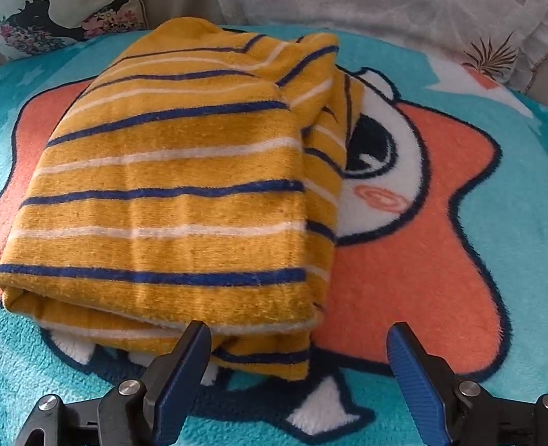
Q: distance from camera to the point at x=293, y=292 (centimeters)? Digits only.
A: 10.9
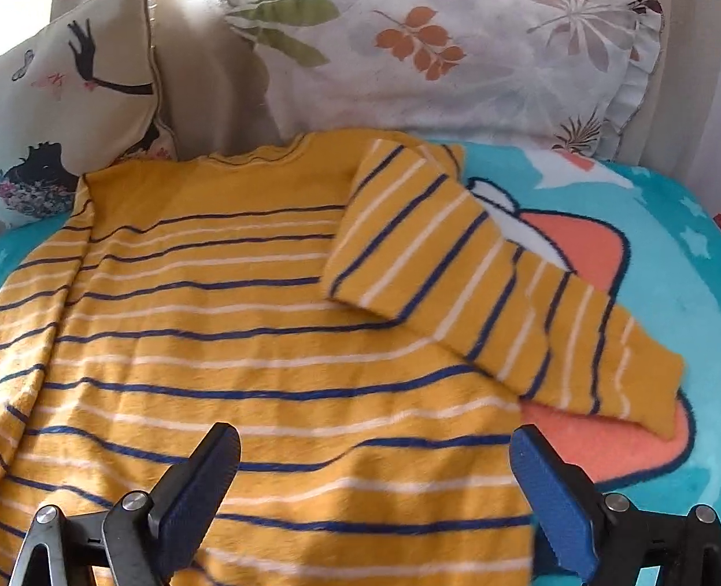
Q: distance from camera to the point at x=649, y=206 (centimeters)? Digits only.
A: 31.7
